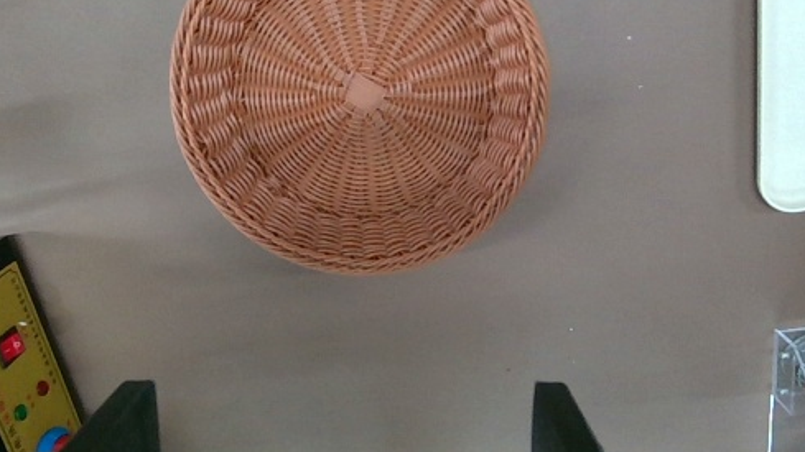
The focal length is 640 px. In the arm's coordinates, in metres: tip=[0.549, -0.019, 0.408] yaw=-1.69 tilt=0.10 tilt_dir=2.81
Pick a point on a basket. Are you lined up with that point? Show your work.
Basket: pixel (358, 68)
Going straight down, the gripper lands at: (390, 129)
Gap right in the image ≈ -0.025 m
Gap up in the image ≈ 0.051 m
Image right, in the arm's axes = (cos(yaw), sin(yaw)) = (cos(-1.69), sin(-1.69)) = (-0.119, -0.993)
Image up, in the arm's axes = (-sin(yaw), cos(yaw)) = (0.993, -0.119)
Move = gap right × image right + gap up × image up = -0.025 × (-0.119, -0.993) + 0.051 × (0.993, -0.119) = (0.054, 0.019) m
Goal = tip + move = (0.549, -0.019) + (0.054, 0.019) = (0.603, 0.000) m
Length of the move = √(0.054² + 0.019²) = 0.057 m
Lined up (within 0.02 m)? 0.057 ≥ 0.02, so no
